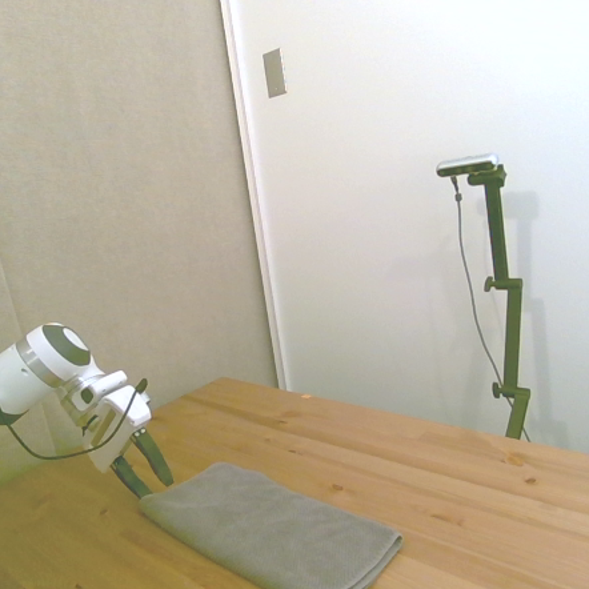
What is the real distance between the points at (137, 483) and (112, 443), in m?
0.09
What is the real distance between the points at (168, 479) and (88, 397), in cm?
18.3
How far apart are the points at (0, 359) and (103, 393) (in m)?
0.16
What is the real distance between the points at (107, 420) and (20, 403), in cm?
13.3
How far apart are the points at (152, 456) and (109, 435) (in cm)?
8.8
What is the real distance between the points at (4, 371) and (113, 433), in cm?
19.2
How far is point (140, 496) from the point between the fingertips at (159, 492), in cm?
4.4
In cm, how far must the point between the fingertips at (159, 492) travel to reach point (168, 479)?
4.8
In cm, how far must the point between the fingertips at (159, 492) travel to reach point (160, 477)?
5.2
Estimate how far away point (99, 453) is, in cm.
91.9
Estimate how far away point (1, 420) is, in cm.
79.9
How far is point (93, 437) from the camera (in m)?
0.92
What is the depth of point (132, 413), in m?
0.82
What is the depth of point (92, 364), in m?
0.91
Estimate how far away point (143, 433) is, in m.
0.85
